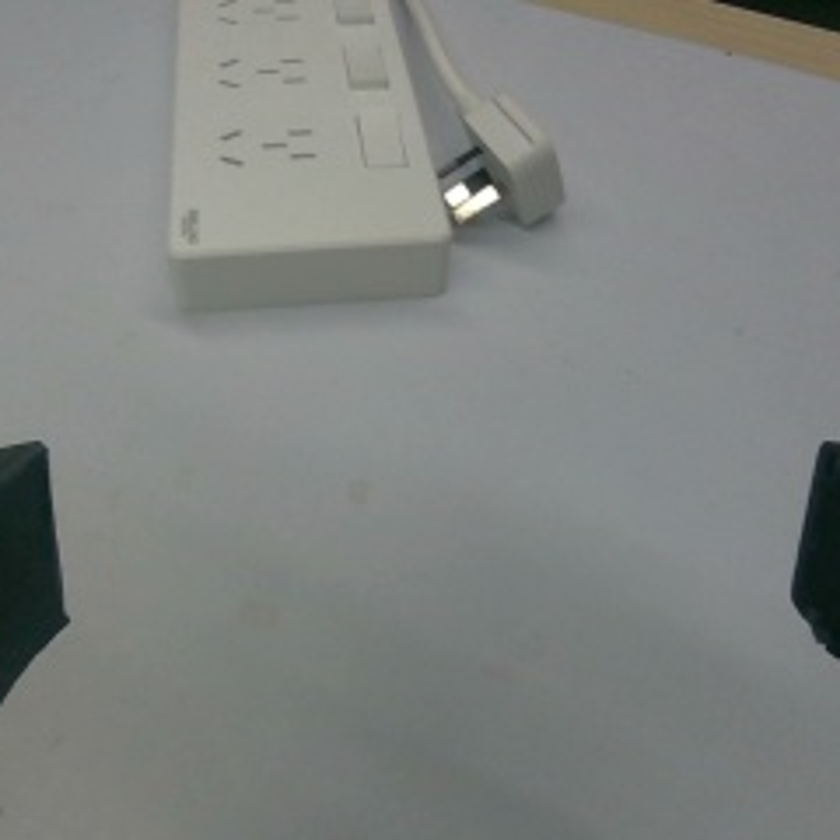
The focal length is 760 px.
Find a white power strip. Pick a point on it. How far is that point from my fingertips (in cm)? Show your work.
Where the fingertips would meet: pixel (412, 463), depth ≈ 11.2 cm
White power strip: pixel (309, 222), depth ≈ 23.2 cm
Ahead = object depth − fingertip depth = 23.2 − 11.2 = 12.0 cm
Right of the fingertips ≈ -2.2 cm
Down from the fingertips ≈ -6.6 cm
Distance = √(ahead² + right² + down²) = √(12.0² + (-2.2)² + (-6.6)²) = 13.9 cm
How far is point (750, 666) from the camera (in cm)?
18.0
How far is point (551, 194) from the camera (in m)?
0.254
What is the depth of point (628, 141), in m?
0.298
